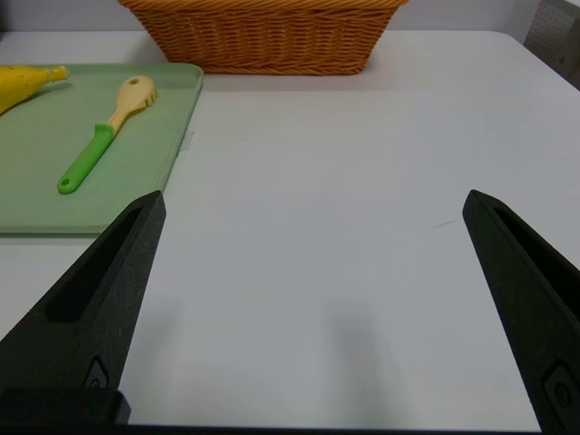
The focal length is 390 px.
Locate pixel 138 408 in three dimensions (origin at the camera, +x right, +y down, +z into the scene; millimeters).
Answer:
(-70, 88, 177)

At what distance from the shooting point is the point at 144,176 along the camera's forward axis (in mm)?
303

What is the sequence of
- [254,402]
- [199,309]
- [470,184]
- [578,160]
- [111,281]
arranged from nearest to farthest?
[111,281]
[254,402]
[199,309]
[470,184]
[578,160]

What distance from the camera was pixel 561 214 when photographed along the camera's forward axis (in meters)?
0.279

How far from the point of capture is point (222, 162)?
320mm

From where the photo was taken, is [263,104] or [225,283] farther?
[263,104]

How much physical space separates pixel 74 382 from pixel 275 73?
1.408 ft

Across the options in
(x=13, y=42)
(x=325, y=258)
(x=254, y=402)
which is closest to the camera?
(x=254, y=402)

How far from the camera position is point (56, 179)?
0.298 metres

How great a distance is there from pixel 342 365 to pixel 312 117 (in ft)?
0.818

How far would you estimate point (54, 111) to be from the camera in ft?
1.239

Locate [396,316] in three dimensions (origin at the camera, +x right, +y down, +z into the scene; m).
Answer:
(0.058, 0.054, 0.216)

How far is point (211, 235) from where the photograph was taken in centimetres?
26.0

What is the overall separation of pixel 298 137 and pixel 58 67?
0.894ft

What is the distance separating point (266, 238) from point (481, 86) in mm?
321

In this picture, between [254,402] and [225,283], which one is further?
[225,283]

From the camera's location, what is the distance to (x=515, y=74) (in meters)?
0.456

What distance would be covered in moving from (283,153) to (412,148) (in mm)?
110

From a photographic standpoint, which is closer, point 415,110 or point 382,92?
point 415,110

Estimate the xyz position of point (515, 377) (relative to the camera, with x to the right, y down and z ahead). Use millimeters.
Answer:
(109, 78, 191)

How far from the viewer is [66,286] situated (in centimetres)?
7.9

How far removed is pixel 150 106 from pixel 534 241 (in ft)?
1.214

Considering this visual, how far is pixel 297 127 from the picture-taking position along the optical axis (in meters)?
0.362
